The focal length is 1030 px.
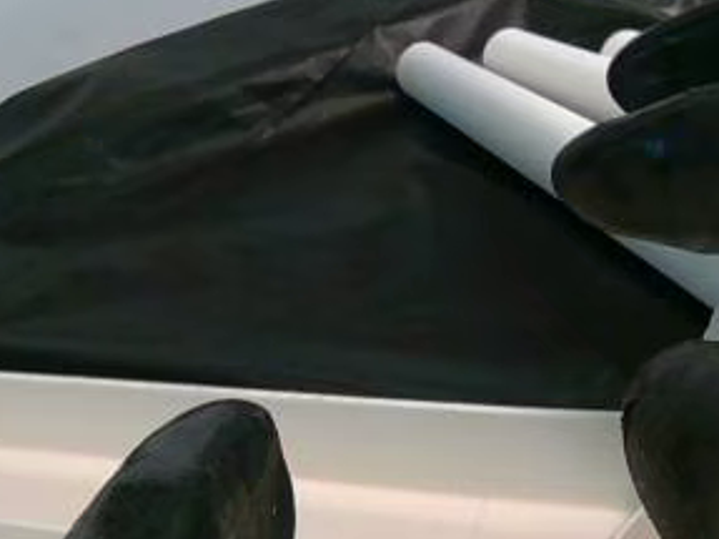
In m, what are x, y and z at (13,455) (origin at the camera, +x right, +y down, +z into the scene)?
(-0.095, 0.051, 0.275)

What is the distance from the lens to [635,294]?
0.273 m

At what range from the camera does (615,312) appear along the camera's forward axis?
0.268 meters

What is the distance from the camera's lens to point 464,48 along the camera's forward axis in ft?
1.315

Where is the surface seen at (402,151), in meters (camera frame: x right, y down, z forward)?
(0.016, -0.041, 0.357)

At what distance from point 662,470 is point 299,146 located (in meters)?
0.283

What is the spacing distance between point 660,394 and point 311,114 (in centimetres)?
29.3

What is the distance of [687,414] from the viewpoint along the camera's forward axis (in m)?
0.089

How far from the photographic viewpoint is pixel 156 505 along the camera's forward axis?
75 mm

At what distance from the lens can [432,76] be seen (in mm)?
361

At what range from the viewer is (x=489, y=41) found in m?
0.366

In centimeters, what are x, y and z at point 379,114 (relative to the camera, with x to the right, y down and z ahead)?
(0.8, -5.7, 37.4)

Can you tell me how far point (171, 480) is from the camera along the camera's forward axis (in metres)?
0.079

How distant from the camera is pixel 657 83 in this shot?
0.697 feet
